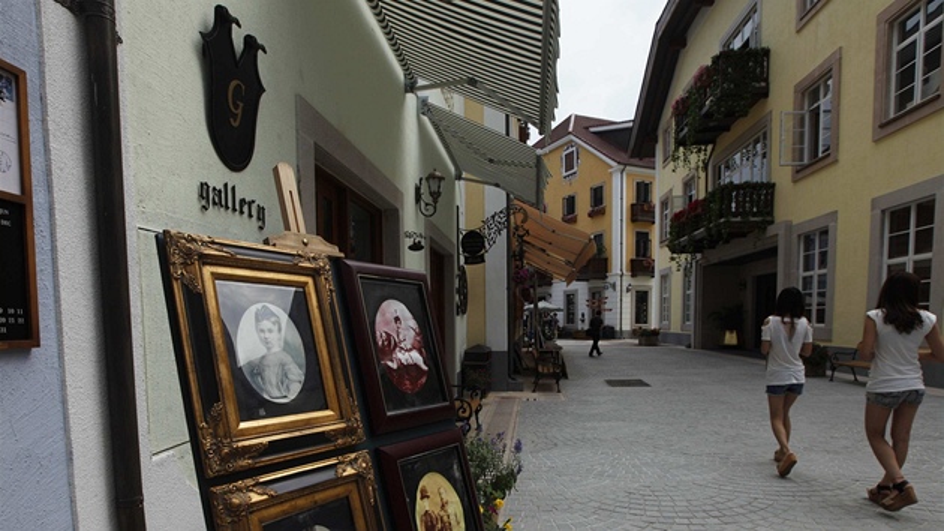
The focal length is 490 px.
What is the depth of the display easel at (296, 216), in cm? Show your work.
Edge pixels: (277, 163), (332, 256)
Physical size ~ 34.1 cm
Size in pixels = sqrt((332 - 277)**2 + (256 - 163)**2) = 108 px
Depth = focal length * physical size / size in pixels = 490 * 34.1 / 108 = 154.7 cm
